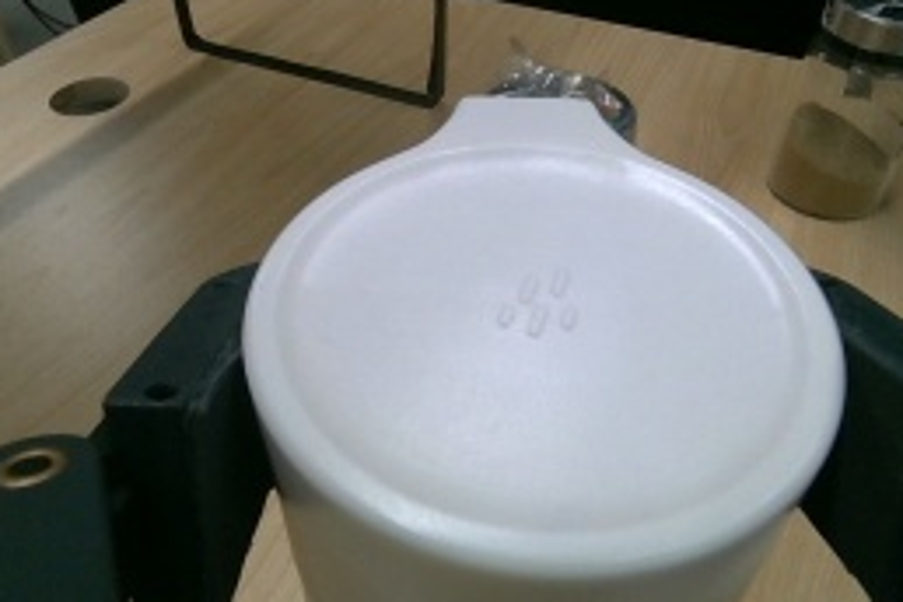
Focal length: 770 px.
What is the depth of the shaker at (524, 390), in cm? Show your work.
Actual span ≈ 5.7 cm
Edge pixels: (250, 390), (845, 390)
Span in the image = 845 − 250 = 595 px
Distance = focal length × actual span ÷ span in the image = 770 × 5.7 ÷ 595 = 7.4 cm
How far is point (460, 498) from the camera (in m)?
0.063
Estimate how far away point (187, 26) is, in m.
0.677
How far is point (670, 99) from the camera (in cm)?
60.9
